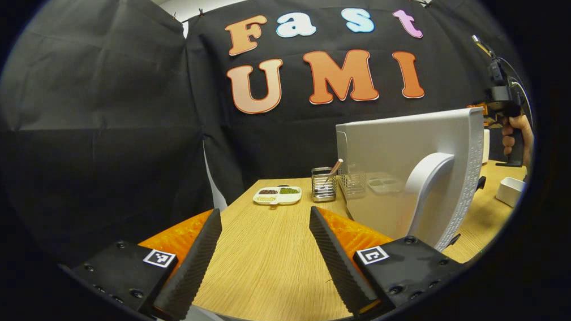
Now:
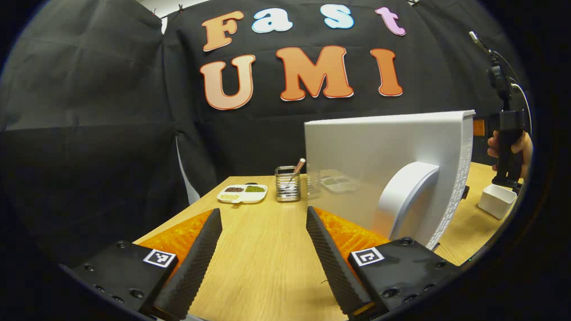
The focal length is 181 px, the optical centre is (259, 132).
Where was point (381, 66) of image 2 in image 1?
[403, 69]
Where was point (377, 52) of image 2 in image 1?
[399, 55]
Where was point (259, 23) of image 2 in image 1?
[283, 27]
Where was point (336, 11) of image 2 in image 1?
[356, 14]
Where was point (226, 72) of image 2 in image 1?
[254, 76]
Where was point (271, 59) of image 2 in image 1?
[298, 63]
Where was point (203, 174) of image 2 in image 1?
[230, 178]
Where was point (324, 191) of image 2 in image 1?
[368, 191]
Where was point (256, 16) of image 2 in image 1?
[279, 20]
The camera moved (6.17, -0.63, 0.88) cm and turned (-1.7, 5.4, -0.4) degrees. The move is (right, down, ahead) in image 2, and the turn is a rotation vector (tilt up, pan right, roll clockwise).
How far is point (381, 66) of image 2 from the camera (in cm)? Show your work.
Same point in image 1: (403, 69)
Lens distortion: too large to triangulate
Depth by eye ~ 72.5 cm
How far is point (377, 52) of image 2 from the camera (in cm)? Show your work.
Same point in image 1: (399, 55)
Lens distortion: too large to triangulate
Depth by eye ~ 72.6 cm
